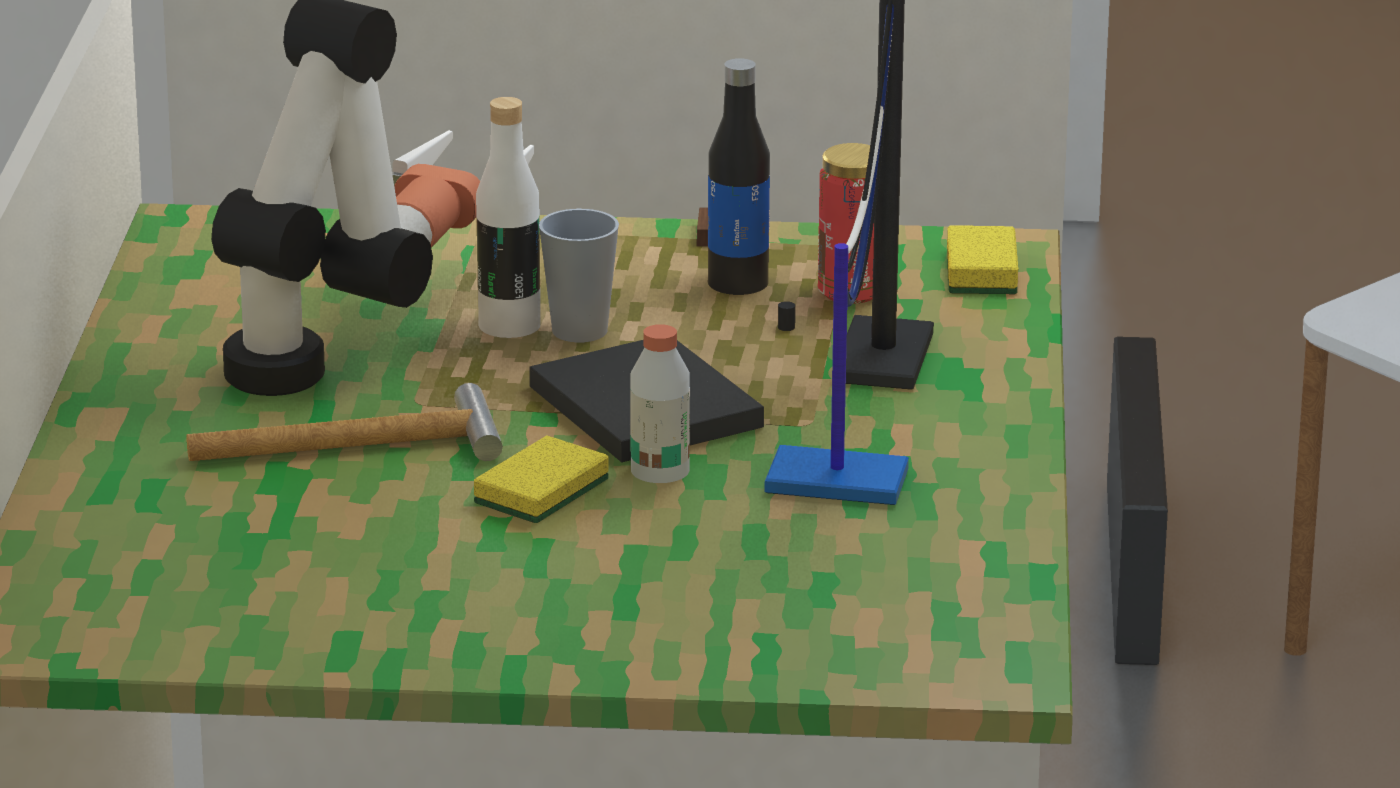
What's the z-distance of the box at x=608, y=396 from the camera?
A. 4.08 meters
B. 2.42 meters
A.
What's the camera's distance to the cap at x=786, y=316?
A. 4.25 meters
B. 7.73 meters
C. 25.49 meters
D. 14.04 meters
A.
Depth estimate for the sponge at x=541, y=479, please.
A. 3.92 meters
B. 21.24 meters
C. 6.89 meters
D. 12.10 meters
A.
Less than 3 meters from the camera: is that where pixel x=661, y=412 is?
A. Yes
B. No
B.
